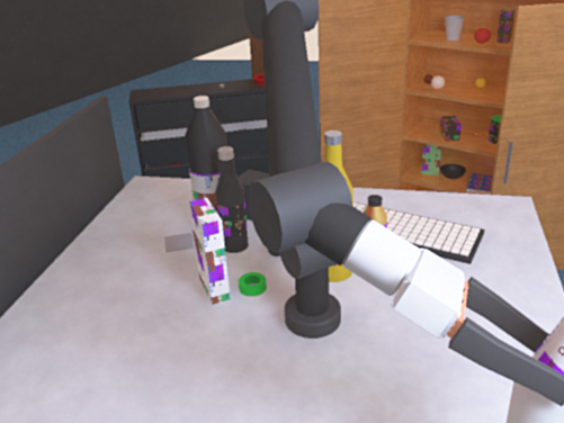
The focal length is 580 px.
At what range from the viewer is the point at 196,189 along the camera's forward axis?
1.28 metres

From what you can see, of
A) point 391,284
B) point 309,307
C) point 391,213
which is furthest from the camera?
point 391,213

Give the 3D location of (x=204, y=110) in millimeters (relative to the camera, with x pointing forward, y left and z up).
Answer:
(1214, 162, 210)

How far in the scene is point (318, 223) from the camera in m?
0.58

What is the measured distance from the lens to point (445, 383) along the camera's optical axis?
36.16 inches

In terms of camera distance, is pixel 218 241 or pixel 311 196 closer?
pixel 311 196

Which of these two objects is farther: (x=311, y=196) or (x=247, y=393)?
(x=247, y=393)

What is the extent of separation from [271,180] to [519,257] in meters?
0.80

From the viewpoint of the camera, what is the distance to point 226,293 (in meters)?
1.11

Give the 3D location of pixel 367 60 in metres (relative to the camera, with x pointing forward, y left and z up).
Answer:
(2.487, -0.366, 0.648)

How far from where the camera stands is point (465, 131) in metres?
2.72

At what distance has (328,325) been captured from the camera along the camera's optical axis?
3.310 feet

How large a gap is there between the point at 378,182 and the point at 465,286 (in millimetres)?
2212

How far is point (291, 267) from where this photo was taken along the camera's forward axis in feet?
3.19

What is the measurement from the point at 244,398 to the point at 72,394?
27.6 centimetres

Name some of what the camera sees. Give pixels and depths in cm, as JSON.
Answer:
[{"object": "bottle", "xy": [231, 204], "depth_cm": 120.5}, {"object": "box", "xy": [209, 250], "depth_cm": 105.6}, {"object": "tile", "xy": [178, 242], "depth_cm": 130.7}]

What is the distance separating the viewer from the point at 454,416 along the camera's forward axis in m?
0.86

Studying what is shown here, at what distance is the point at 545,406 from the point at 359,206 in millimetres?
870
